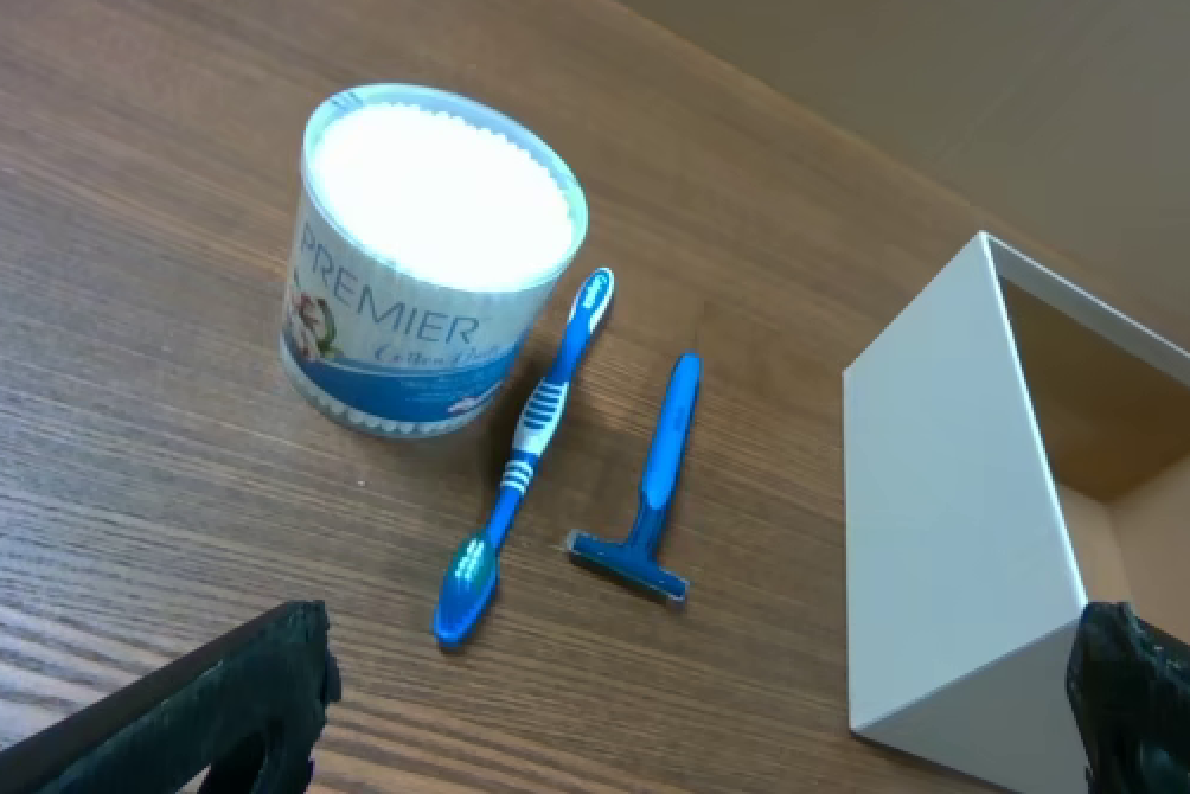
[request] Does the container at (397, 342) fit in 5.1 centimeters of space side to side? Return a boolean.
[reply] False
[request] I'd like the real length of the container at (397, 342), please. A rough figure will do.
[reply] My estimate is 11 centimeters.
